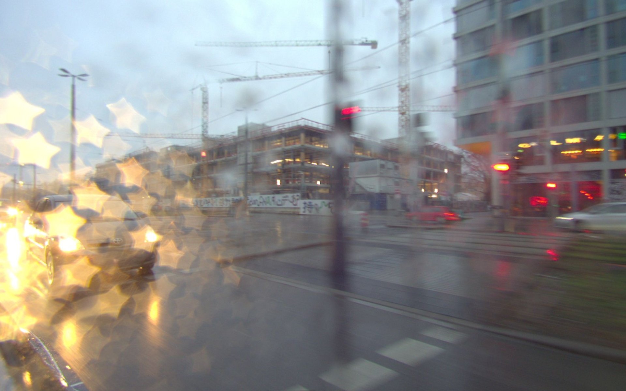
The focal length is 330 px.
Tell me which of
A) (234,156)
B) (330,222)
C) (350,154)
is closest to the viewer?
(330,222)

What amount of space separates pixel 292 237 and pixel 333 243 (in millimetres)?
1604

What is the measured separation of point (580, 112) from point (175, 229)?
3902cm

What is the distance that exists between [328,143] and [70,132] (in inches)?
1882

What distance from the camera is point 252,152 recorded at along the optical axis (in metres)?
73.9

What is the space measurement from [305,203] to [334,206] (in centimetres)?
551

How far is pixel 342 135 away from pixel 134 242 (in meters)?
66.7

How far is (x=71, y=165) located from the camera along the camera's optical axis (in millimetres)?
27878

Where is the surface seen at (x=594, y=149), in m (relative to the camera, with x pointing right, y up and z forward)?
(26.12, 3.95, 29.63)

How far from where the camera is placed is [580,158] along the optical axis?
30336 millimetres

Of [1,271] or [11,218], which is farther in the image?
[11,218]

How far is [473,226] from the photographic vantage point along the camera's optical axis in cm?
1528

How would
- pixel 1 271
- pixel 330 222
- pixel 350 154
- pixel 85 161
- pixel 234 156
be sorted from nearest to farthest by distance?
pixel 1 271 → pixel 85 161 → pixel 330 222 → pixel 350 154 → pixel 234 156

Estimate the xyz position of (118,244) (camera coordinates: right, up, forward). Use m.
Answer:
(-3.83, -0.98, 6.57)

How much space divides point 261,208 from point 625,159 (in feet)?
148

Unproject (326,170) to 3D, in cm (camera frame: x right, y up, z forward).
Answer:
(374, 474, 6781)

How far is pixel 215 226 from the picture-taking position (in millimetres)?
46505

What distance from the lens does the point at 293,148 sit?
210 ft

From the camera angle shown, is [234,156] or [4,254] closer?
[4,254]

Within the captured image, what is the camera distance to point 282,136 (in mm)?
66890

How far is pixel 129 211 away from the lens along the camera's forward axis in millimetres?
6782

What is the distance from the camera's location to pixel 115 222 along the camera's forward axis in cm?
659

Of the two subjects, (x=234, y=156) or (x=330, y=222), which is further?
(x=234, y=156)
